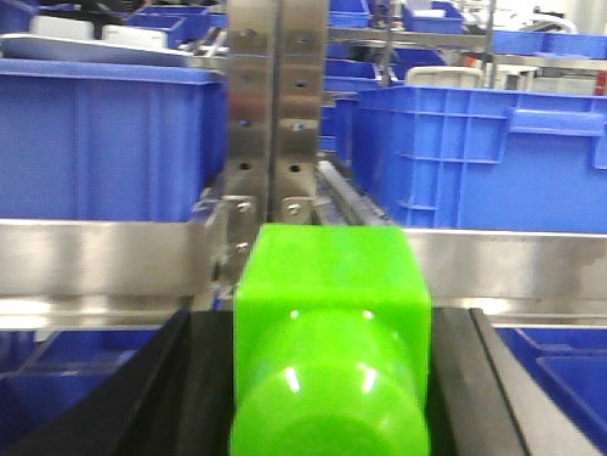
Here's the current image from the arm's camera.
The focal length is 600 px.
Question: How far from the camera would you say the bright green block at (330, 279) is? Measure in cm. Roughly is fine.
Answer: I'd say 9 cm.

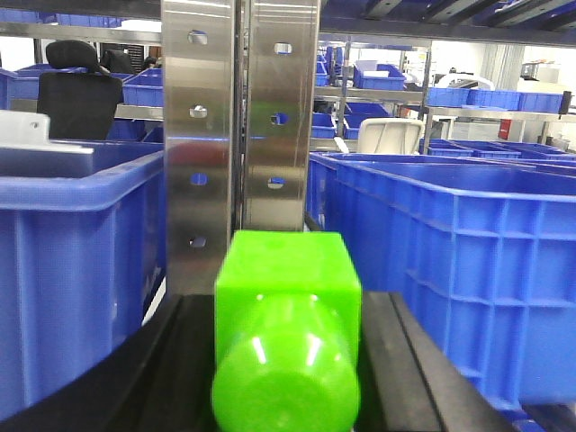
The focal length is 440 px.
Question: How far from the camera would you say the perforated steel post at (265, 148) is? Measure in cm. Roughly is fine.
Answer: I'd say 31 cm.

